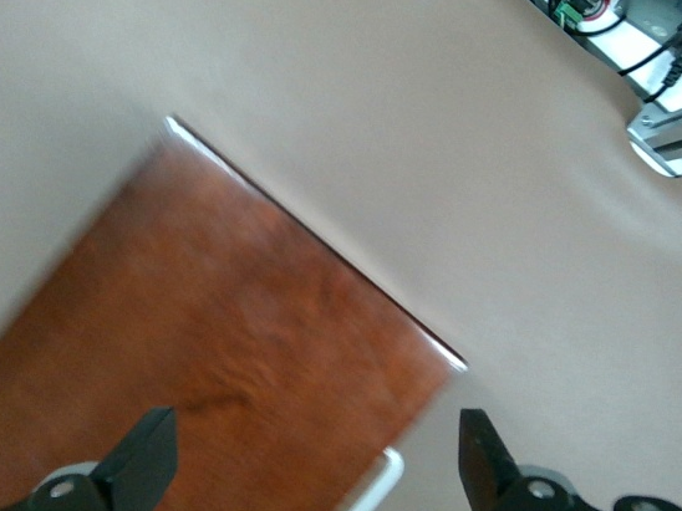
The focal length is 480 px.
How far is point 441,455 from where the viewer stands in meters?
0.540

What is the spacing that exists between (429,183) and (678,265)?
0.298 meters

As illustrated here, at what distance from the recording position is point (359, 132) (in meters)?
0.529

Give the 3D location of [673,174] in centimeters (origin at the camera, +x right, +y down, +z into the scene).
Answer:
(37.4, -9.1, 53.1)

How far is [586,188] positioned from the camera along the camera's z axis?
53.2 cm

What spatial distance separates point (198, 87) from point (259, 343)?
33.4cm

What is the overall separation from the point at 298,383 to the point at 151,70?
397mm

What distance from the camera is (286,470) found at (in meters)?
0.325

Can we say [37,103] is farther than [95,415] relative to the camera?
Yes

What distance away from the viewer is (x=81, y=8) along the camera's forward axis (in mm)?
525

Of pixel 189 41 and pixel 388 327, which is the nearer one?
pixel 388 327

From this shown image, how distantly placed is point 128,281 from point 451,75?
15.67 inches

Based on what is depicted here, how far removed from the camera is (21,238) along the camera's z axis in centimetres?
53.2

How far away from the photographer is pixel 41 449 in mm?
324

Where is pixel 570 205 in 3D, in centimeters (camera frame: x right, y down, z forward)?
(25.7, -5.6, 53.3)

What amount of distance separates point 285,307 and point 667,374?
18.61 inches

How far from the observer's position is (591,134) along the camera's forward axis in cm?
53.0

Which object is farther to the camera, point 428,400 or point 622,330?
point 622,330

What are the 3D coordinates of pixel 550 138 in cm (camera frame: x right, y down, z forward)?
(23.3, -13.0, 53.0)

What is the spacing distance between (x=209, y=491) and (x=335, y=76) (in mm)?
418

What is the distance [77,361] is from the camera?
32.3cm
